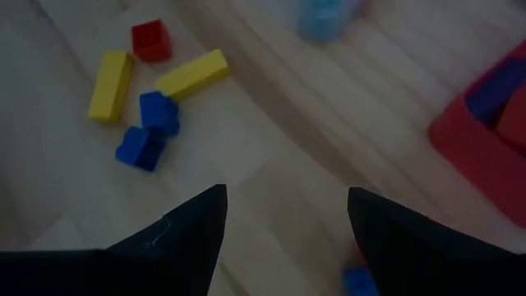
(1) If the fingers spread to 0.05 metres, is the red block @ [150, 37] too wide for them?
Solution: Nope
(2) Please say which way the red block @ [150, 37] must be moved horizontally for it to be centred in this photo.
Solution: Right
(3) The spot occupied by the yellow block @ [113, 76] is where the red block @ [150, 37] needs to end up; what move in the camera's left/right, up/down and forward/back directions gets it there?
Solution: 0.037 metres to the left, 0.039 metres down, 0.001 metres forward
